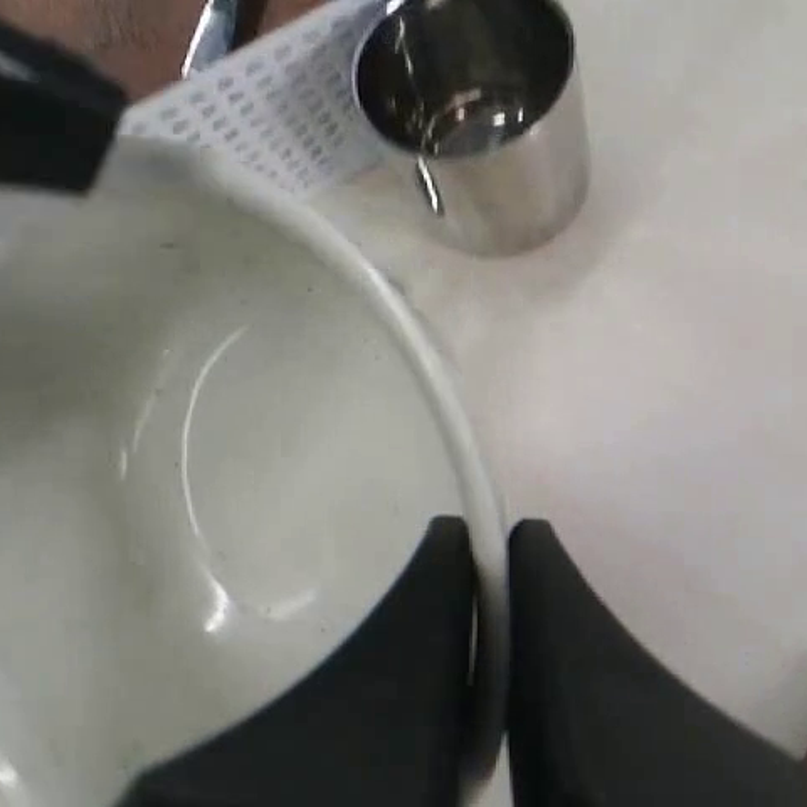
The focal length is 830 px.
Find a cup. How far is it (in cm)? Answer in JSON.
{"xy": [466, 84], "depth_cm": 28.2}
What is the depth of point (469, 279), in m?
0.307
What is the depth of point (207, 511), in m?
0.170
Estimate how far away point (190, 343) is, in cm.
16.7
